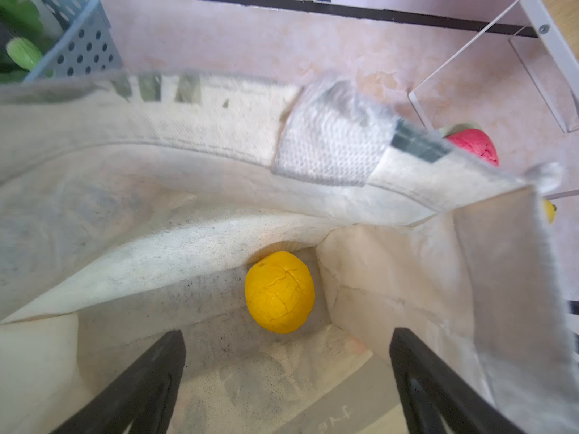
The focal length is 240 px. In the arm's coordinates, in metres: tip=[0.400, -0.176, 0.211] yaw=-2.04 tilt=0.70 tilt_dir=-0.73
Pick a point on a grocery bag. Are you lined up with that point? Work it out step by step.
Grocery bag: pixel (119, 188)
Where the gripper would land if it went straight down: (251, 296)
Gap right in the image: about -0.071 m
Gap up in the image: about 0.061 m
Image right, in the arm's axes = (cos(yaw), sin(yaw)) = (cos(-2.04), sin(-2.04)) = (-0.452, -0.892)
Image up, in the arm's axes = (-sin(yaw), cos(yaw)) = (0.892, -0.452)
Move = gap right * image right + gap up * image up = -0.071 * (-0.452, -0.892) + 0.061 * (0.892, -0.452) = (0.087, 0.036) m
Target = tip + move = (0.400, -0.176) + (0.087, 0.036) = (0.487, -0.140) m
Distance to move = sqrt(0.087^2 + 0.036^2) = 0.094 m
Lined up (within 0.02 m)? 0.094 >= 0.02, so no
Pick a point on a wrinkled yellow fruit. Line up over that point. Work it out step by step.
Wrinkled yellow fruit: pixel (280, 293)
Where the gripper would land if it went straight down: (251, 296)
Gap right in the image: about 0.026 m
Gap up in the image: about 0.004 m
Image right, in the arm's axes = (cos(yaw), sin(yaw)) = (cos(-2.04), sin(-2.04)) = (-0.452, -0.892)
Image up, in the arm's axes = (-sin(yaw), cos(yaw)) = (0.892, -0.452)
Move = gap right * image right + gap up * image up = 0.026 * (-0.452, -0.892) + 0.004 * (0.892, -0.452) = (-0.008, -0.025) m
Target = tip + move = (0.400, -0.176) + (-0.008, -0.025) = (0.392, -0.201) m
Distance to move = sqrt((-0.008)^2 + (-0.025)^2) = 0.026 m
Lined up to begin with (within 0.02 m)? 0.026 >= 0.02, so no
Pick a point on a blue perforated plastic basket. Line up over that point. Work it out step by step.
Blue perforated plastic basket: pixel (85, 51)
Where the gripper would land if it went straight down: (251, 296)
Gap right in the image: about -0.163 m
Gap up in the image: about 0.213 m
Image right, in the arm's axes = (cos(yaw), sin(yaw)) = (cos(-2.04), sin(-2.04)) = (-0.452, -0.892)
Image up, in the arm's axes = (-sin(yaw), cos(yaw)) = (0.892, -0.452)
Move = gap right * image right + gap up * image up = -0.163 * (-0.452, -0.892) + 0.213 * (0.892, -0.452) = (0.264, 0.049) m
Target = tip + move = (0.400, -0.176) + (0.264, 0.049) = (0.664, -0.127) m
Distance to move = sqrt(0.264^2 + 0.049^2) = 0.269 m
Lined up to begin with (within 0.02 m)? 0.269 >= 0.02, so no
